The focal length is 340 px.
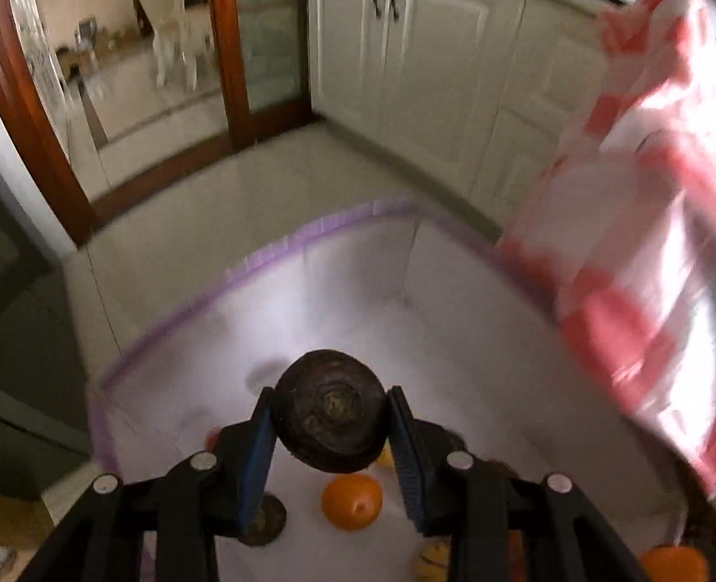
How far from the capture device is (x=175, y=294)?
0.86 meters

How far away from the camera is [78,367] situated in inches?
28.07

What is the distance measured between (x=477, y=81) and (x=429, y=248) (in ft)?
2.40

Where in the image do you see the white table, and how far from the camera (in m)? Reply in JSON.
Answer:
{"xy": [336, 304], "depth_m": 0.249}

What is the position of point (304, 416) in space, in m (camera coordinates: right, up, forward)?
(-0.017, -0.040, 0.102)

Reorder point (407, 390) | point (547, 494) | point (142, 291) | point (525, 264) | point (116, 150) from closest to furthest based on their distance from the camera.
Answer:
point (547, 494)
point (525, 264)
point (407, 390)
point (142, 291)
point (116, 150)

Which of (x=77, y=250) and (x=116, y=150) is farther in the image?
(x=116, y=150)

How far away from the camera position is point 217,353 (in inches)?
7.67

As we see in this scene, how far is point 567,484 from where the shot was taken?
0.06m

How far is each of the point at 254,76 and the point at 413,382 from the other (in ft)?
4.57

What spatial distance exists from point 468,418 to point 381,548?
11.6 centimetres

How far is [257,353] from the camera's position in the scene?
0.22 m

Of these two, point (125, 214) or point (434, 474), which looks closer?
point (434, 474)

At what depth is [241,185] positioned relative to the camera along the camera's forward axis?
3.712ft

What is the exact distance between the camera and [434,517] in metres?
0.06

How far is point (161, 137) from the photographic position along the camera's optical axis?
53.38 inches

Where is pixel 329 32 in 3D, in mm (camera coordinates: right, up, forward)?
(-80, 913, 940)
